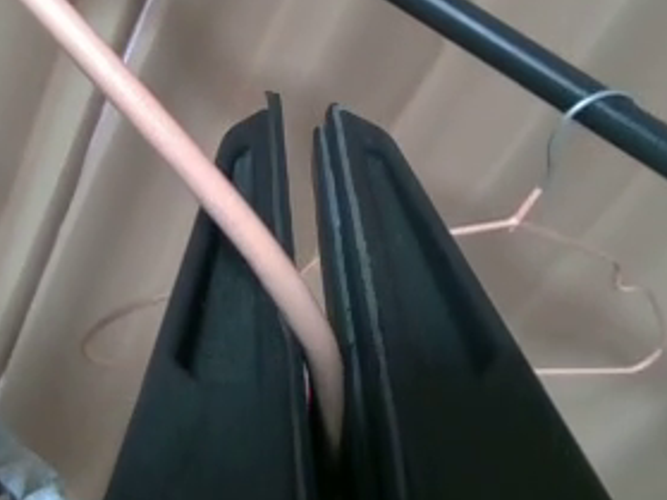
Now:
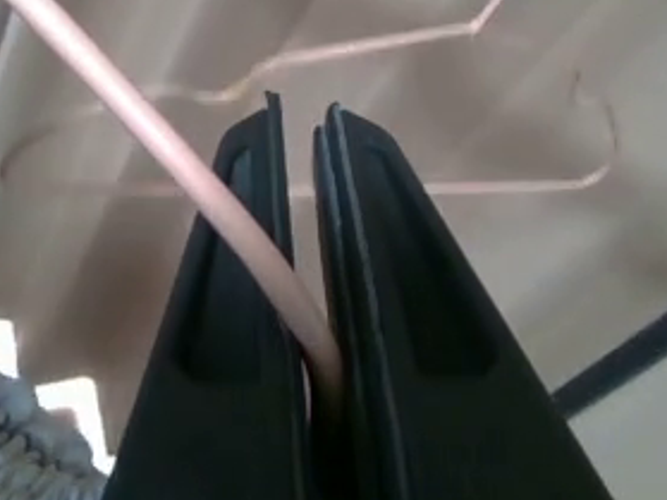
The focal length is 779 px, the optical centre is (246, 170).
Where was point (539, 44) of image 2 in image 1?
[577, 227]
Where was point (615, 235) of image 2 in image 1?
out of view
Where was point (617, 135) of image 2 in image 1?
[662, 316]
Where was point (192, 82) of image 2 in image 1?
hidden
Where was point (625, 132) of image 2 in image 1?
out of view
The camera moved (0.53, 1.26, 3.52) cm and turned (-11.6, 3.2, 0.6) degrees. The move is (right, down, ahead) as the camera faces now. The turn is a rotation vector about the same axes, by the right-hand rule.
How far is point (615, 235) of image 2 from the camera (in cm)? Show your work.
In image 1: out of view, so can't triangulate
Depth ≈ 65.2 cm
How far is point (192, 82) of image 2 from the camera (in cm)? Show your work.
In image 1: hidden, so can't triangulate
Depth ≈ 72.4 cm
